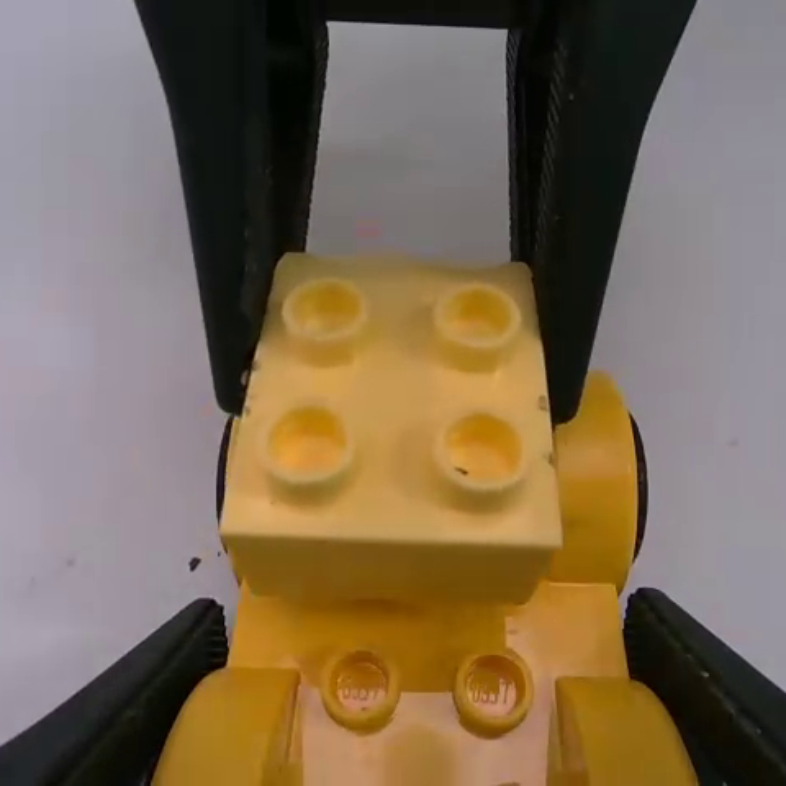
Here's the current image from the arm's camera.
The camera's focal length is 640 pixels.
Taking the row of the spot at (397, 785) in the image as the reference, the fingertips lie above it.
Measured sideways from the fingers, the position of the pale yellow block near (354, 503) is 0.7 cm left.
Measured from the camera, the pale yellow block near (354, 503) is 6.5 cm away.
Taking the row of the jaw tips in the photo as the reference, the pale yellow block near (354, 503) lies above it.
